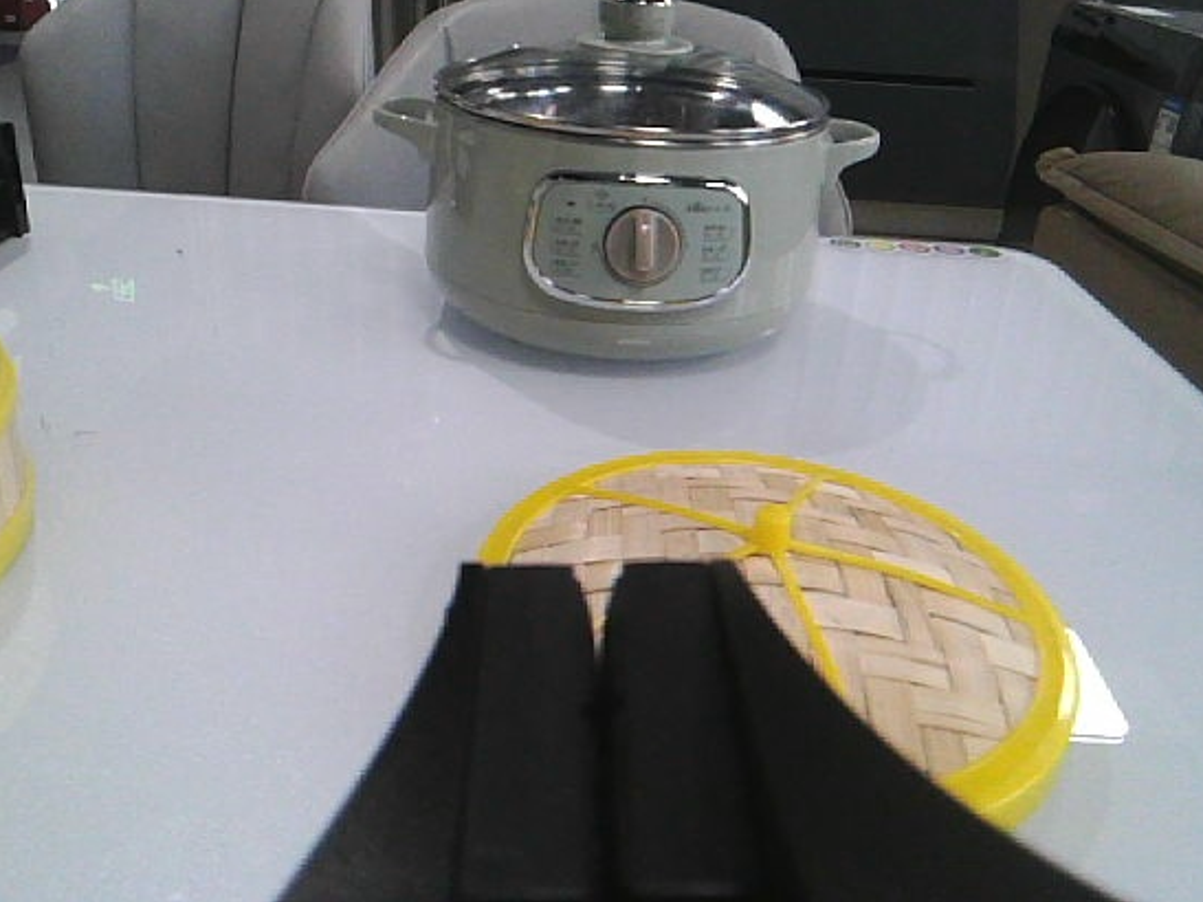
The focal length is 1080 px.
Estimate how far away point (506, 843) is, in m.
0.076
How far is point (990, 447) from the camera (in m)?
0.569
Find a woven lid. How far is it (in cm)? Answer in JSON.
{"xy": [933, 634], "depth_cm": 37.2}
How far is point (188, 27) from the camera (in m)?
1.476
